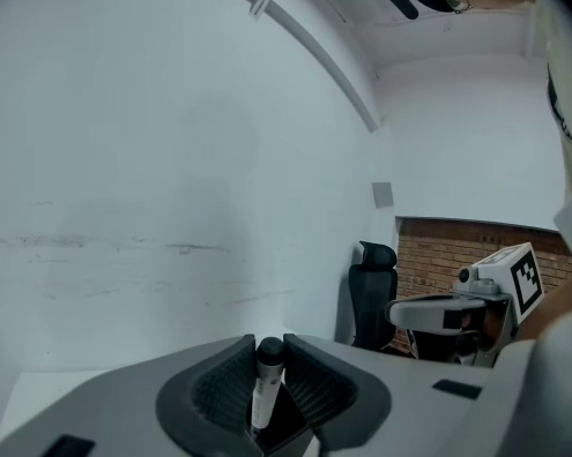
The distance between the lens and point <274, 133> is 55.1 centimetres.
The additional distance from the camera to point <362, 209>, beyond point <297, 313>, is 49.8 centimetres.
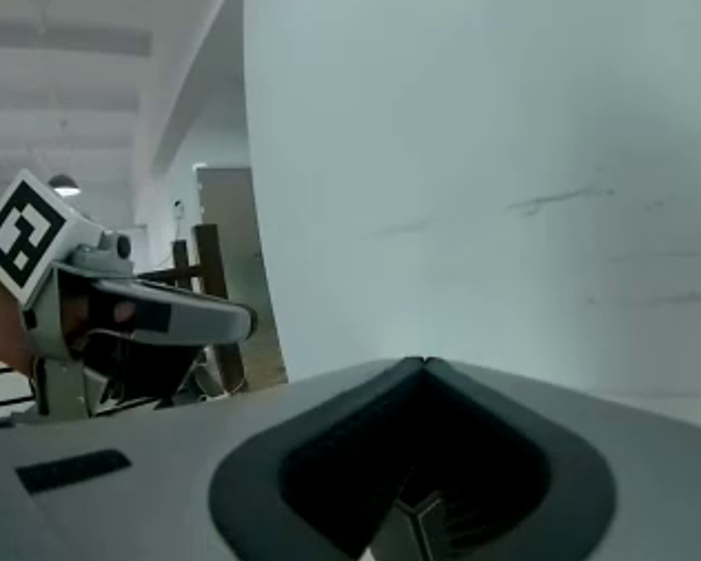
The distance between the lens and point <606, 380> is 37.9 centimetres.
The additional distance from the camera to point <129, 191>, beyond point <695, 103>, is 549.4 centimetres.
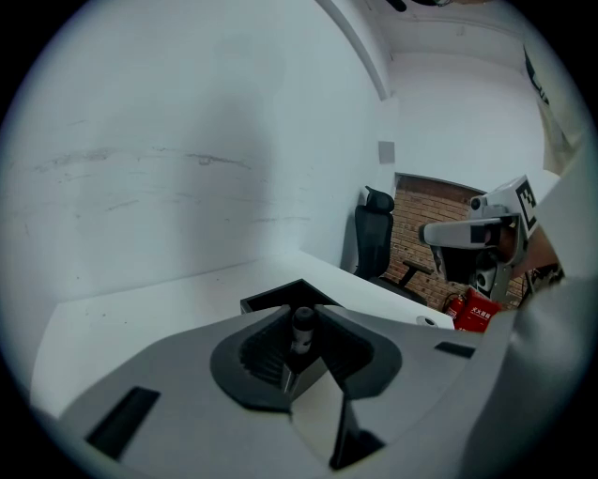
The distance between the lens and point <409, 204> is 123.2 centimetres.
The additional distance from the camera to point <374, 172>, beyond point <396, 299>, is 76.4 centimetres.
